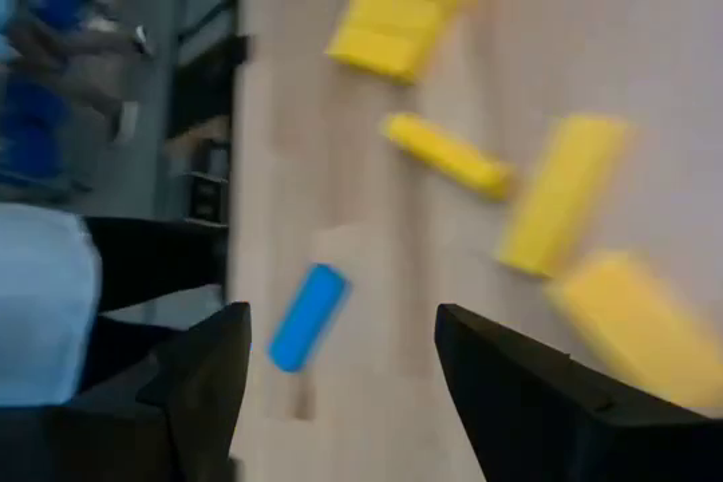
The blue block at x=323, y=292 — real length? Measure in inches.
Approx. 3.1 inches

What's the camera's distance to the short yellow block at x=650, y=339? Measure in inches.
Approx. 6.1 inches

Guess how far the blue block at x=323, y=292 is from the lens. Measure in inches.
Approx. 11.3 inches

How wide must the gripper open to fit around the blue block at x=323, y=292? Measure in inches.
Approx. 1.1 inches

